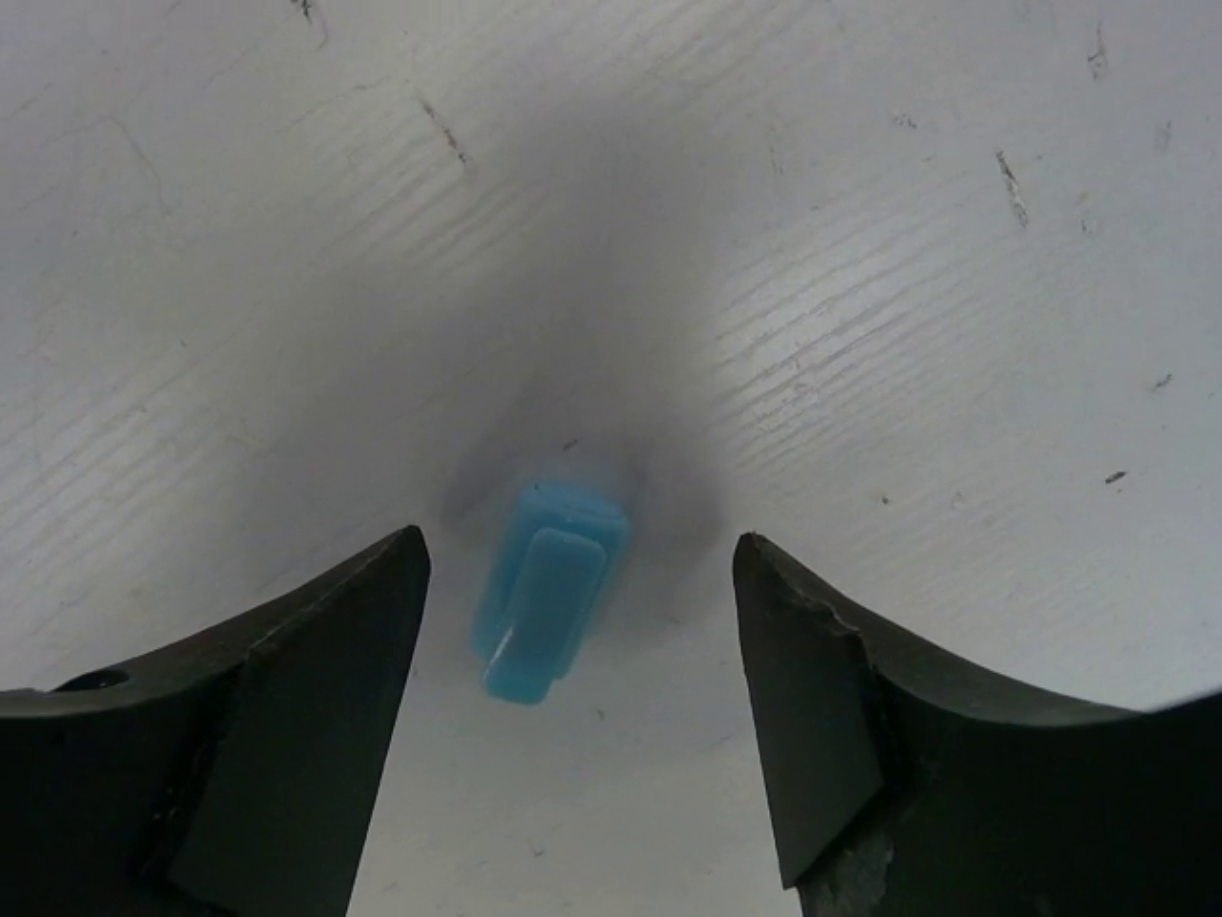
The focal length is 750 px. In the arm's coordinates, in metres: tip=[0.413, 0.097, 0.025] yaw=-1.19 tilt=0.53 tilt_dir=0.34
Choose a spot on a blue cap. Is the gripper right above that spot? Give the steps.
Blue cap: pixel (566, 535)
Spot straight below the gripper: (580, 552)
Offset right in the picture ≈ -0.003 m
Offset up in the picture ≈ 0.006 m
Picture right, in the arm's axes = (cos(yaw), sin(yaw)) = (cos(-1.19), sin(-1.19)) = (0.372, -0.928)
Picture up, in the arm's axes = (-sin(yaw), cos(yaw)) = (0.928, 0.372)
Move = offset right × picture right + offset up × picture up = -0.003 × (0.372, -0.928) + 0.006 × (0.928, 0.372) = (0.004, 0.005) m
New position = tip + move = (0.413, 0.097) + (0.004, 0.005) = (0.417, 0.102) m
Length of the move = √(0.004² + 0.005²) = 0.006 m
Lined up (within 0.02 m)? 0.006 < 0.02, so yes
